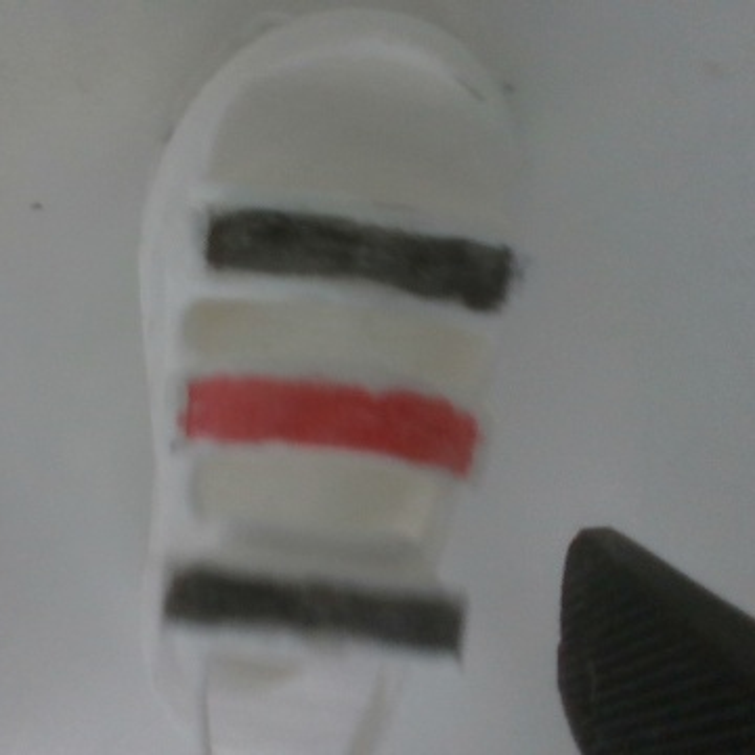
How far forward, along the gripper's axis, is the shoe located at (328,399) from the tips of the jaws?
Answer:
13 mm.
